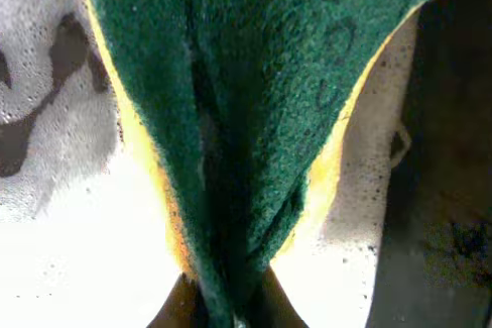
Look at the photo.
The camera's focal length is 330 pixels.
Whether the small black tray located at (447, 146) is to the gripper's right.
yes
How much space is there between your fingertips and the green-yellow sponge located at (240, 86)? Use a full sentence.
Measured from the fingertips, the green-yellow sponge located at (240, 86) is 5.3 centimetres away.
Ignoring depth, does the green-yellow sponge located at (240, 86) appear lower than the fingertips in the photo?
No.
